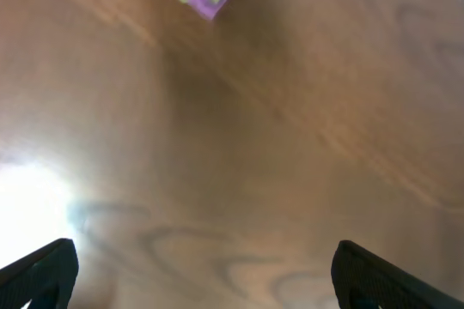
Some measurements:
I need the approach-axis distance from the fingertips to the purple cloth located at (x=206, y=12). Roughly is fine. Approximately 31 cm.
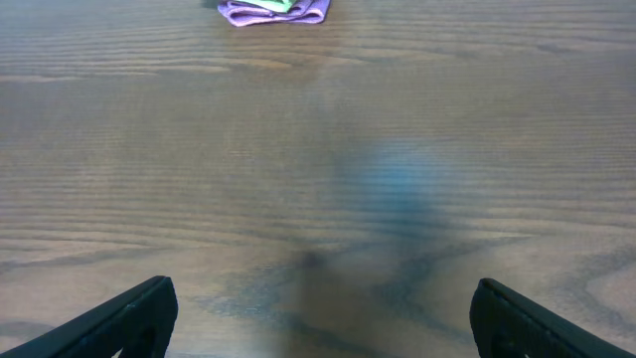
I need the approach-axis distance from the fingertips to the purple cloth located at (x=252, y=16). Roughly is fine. Approximately 31 cm.
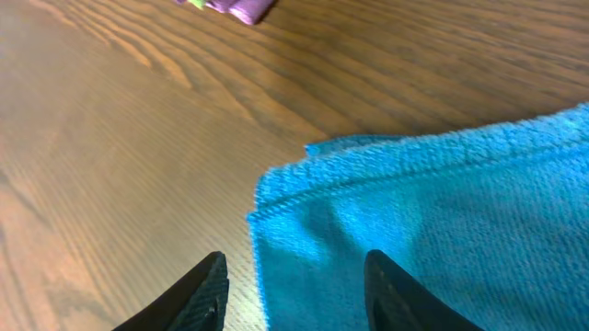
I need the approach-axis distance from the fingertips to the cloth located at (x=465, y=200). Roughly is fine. Approximately 2 cm.
